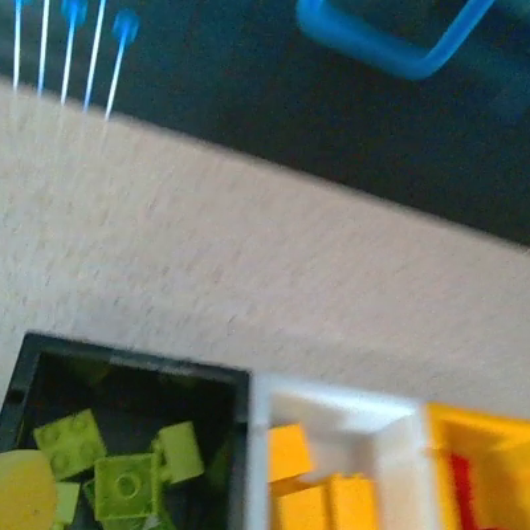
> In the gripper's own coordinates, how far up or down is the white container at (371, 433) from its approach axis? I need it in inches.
7.2 inches down
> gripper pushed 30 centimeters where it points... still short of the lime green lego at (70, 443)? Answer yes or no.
no
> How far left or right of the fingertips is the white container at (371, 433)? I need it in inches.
1.8 inches to the right
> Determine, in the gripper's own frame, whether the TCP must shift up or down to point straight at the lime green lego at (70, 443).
down
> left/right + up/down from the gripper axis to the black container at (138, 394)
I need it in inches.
3.9 inches to the left, then 4.6 inches down
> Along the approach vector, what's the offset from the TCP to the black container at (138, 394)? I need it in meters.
0.171 meters
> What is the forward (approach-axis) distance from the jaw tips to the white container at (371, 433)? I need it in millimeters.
213 millimeters
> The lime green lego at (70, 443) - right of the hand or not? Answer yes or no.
no
